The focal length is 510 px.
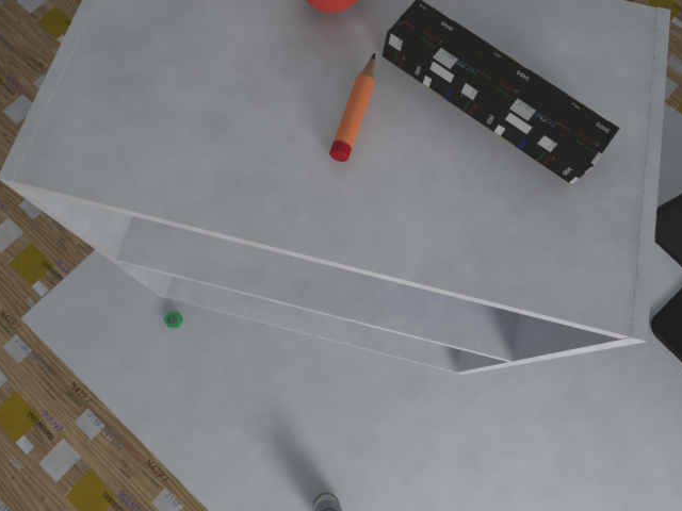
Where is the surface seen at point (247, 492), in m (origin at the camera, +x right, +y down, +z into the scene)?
(-0.144, 0.365, 0.778)

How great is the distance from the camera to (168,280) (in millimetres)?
837

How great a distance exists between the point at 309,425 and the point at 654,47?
0.663 meters

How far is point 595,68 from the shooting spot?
0.462m

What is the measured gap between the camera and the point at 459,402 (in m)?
0.838

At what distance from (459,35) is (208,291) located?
58.5 cm

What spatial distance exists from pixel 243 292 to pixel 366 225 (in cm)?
26.3

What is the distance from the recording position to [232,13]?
1.491 ft

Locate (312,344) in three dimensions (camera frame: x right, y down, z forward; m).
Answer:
(-0.048, 0.149, 0.848)

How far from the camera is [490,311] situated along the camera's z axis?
63.3cm

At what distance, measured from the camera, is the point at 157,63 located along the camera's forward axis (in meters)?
0.435

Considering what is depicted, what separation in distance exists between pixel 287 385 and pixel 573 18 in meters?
0.632

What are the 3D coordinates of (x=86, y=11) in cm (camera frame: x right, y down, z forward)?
(-22.7, -21.8, 44.5)

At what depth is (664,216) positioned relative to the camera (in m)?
0.812

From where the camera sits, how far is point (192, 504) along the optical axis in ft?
4.987

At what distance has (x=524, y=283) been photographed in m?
0.402
